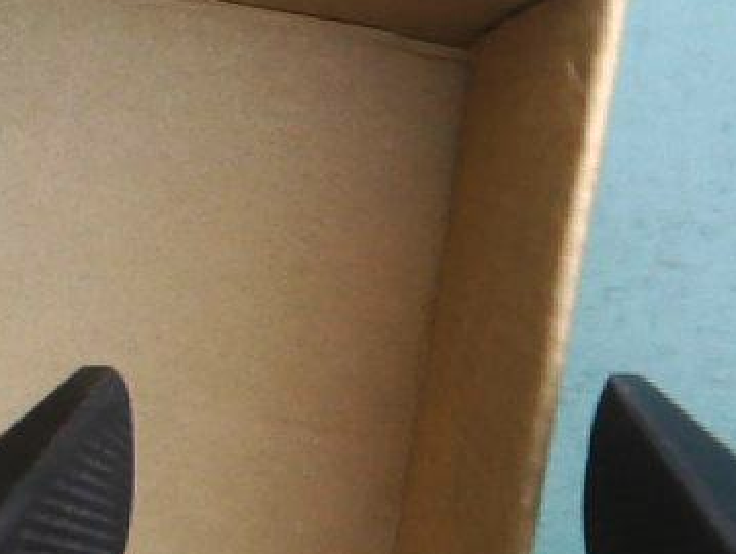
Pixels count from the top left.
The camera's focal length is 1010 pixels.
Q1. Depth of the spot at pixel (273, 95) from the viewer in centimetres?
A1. 22.7 cm

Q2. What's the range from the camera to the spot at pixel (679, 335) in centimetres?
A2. 23.7 cm

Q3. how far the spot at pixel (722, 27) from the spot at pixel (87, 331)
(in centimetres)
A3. 16.0 cm

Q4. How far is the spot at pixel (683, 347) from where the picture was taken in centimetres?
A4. 23.7 cm

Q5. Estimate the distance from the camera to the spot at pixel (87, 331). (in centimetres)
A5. 23.2 cm

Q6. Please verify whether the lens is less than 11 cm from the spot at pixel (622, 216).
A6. Nope

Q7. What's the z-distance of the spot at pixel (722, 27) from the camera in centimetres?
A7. 22.8 cm

